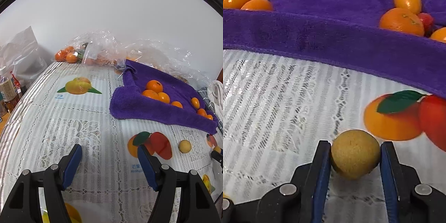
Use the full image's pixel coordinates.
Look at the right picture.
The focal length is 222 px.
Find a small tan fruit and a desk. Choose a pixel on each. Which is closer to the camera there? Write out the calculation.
Small tan fruit: pixel (355, 158), depth: about 10.5 cm
Desk: pixel (278, 120), depth: about 14.6 cm
Compare the depths: 10.5 < 14.6
Closer: small tan fruit
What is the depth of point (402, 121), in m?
0.154
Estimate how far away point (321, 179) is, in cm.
8.6
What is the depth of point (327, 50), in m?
0.174
